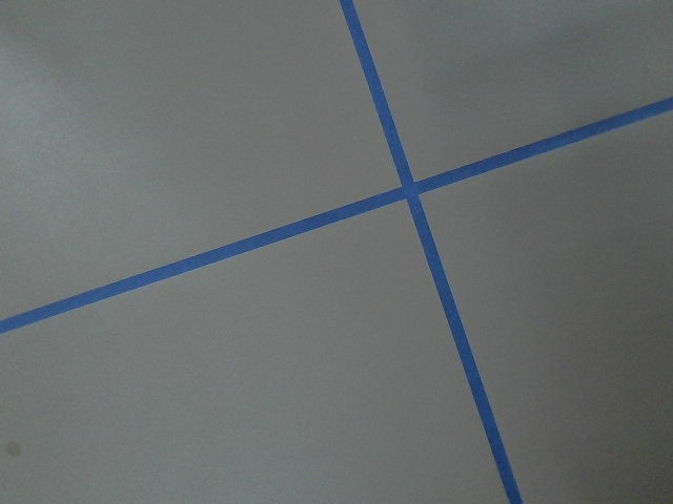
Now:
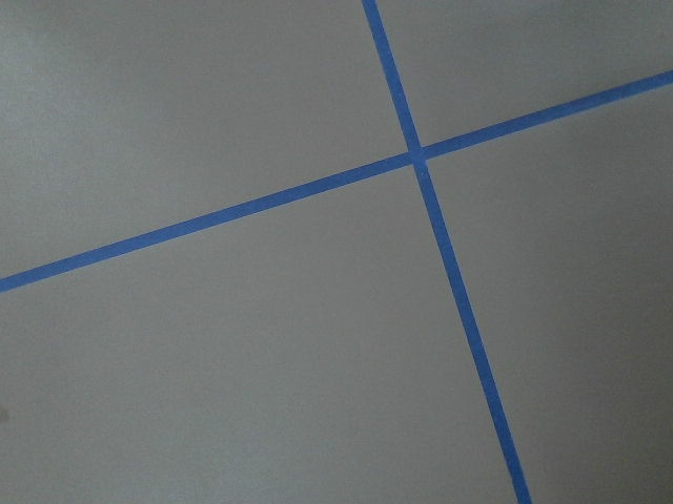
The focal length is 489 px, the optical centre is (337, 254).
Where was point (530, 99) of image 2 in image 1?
[518, 133]
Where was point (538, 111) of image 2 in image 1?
[527, 145]
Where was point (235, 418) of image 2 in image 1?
[239, 448]
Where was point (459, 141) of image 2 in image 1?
[450, 175]
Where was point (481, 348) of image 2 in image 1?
[477, 375]
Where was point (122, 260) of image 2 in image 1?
[128, 297]
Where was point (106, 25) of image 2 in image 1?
[110, 71]
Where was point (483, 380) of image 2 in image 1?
[480, 406]
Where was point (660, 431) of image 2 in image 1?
[655, 452]
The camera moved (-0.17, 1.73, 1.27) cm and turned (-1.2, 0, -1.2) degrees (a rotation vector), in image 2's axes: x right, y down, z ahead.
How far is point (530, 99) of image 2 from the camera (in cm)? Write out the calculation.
Same point in image 1: (518, 133)
Lens distortion: small
Corrected for the turn = (518, 133) rotated by (1.2, 0, 1.2) degrees = (522, 126)
Disparity in y = 126 − 99 = 27 px
Pixels from centre = 126 − 254 = -128 px
Depth = (focal length × move down − pixels from centre × move ahead) ÷ disparity = (489 × 1.73 − (-128) × 1.27) ÷ 27 = (845.97 − (-162.56)) ÷ 27 = 1008.53 ÷ 27 = 37.4 cm
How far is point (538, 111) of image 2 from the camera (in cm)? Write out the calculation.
Same point in image 1: (527, 145)
Lens distortion: small
Corrected for the turn = (527, 145) rotated by (1.2, 0, 1.2) degrees = (530, 138)
Disparity in y = 138 − 111 = 27 px
Pixels from centre = 138 − 254 = -116 px
Depth = (focal length × move down − pixels from centre × move ahead) ÷ disparity = (489 × 1.73 − (-116) × 1.27) ÷ 27 = (845.97 − (-147.32)) ÷ 27 = 993.29 ÷ 27 = 36.8 cm
